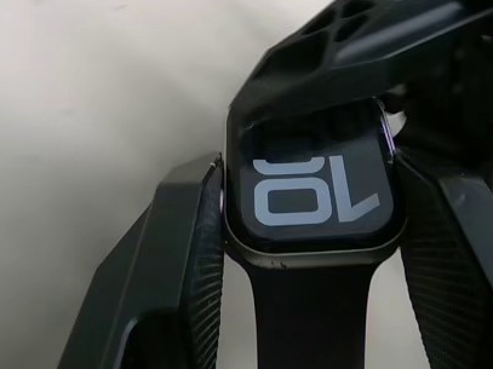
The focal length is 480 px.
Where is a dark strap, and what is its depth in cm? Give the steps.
Location: (310, 311)
Opposite edges: (257, 338), (363, 338)
Apparent size = 363 - 257 = 106 px
Physical size ≈ 2.0 cm
Depth = focal length * physical size / apparent size = 480 * 2.0 / 106 = 9.1 cm
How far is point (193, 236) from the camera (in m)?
0.070
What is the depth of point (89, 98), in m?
0.151
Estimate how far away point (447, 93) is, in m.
0.129
